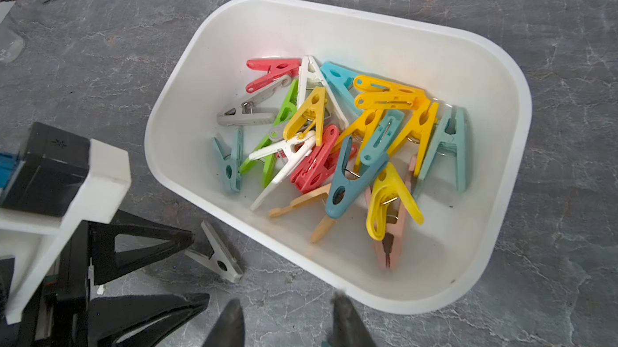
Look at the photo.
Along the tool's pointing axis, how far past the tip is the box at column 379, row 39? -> approx. 0.168 metres
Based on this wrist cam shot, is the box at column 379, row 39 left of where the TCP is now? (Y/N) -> N
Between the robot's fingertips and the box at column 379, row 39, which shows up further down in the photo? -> the robot's fingertips
